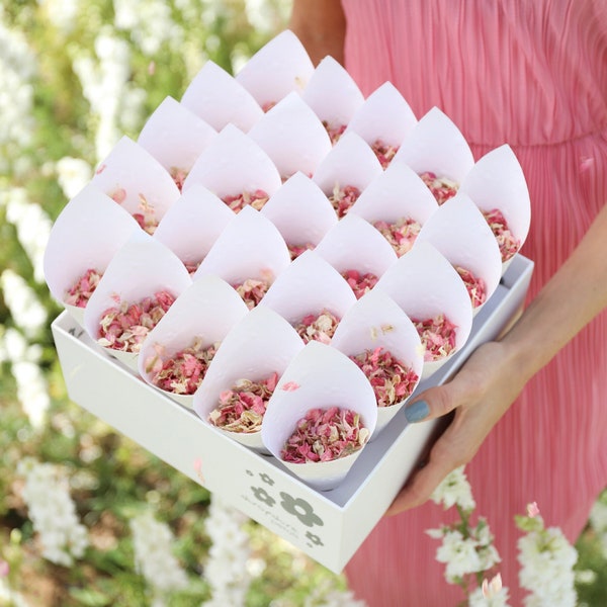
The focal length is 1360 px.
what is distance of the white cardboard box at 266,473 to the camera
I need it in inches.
46.5
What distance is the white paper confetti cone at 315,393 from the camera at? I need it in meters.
1.144
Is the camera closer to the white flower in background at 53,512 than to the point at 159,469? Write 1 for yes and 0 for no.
1
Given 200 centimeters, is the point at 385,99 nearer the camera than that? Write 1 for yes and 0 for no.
1
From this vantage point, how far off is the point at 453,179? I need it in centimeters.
132.7
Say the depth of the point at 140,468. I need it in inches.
80.5
